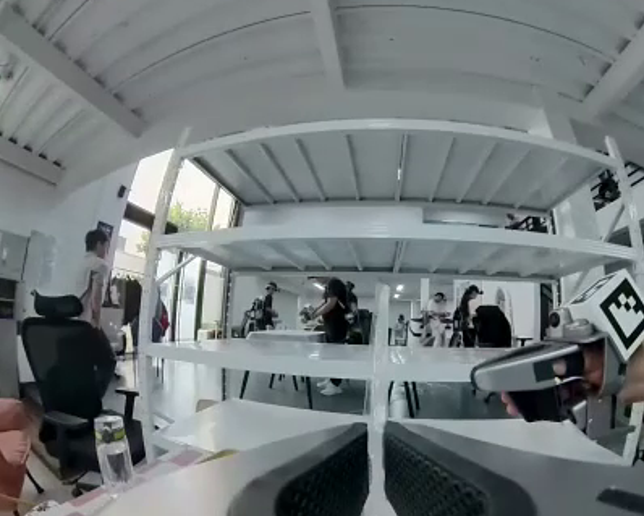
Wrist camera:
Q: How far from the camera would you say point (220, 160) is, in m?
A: 1.186
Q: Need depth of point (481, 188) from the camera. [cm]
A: 112.2
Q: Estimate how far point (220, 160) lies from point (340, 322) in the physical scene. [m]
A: 2.188
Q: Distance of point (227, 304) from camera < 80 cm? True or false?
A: False
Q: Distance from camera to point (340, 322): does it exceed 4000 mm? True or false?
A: False
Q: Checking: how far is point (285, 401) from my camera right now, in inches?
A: 91.9
